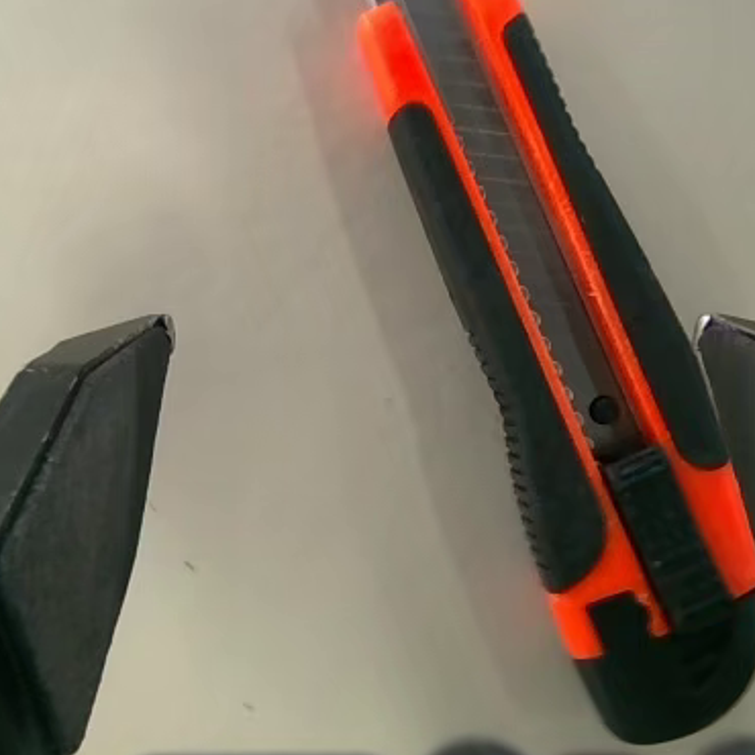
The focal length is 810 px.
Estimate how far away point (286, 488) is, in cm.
12.5
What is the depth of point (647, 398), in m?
0.12
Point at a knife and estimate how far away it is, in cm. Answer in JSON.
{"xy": [549, 321], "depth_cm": 12.2}
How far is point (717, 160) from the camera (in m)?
0.13
